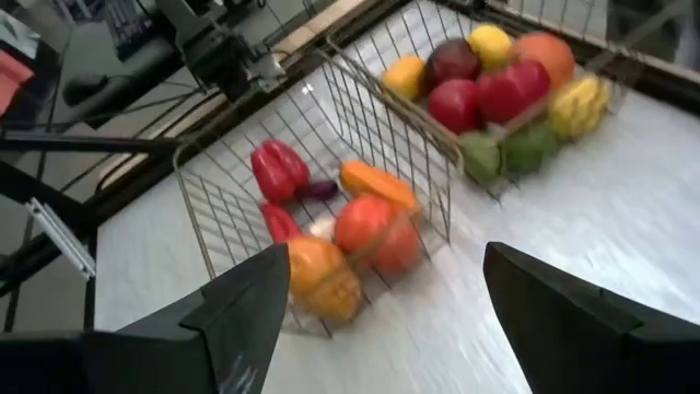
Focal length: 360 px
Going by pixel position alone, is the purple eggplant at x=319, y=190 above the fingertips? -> Yes.
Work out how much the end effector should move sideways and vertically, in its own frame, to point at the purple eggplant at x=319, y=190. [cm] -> Move 5.3 cm to the left and 9.3 cm down.
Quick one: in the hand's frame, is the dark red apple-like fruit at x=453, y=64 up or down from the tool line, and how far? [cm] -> Go 6.0 cm up.
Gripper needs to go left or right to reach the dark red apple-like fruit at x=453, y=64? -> Right, I think.
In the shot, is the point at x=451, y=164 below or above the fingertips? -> In the shot, the point at x=451, y=164 is above the fingertips.
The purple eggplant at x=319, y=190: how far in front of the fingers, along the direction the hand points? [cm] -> It's 33.3 cm.
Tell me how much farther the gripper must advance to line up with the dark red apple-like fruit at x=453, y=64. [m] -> Around 0.366 m to go.
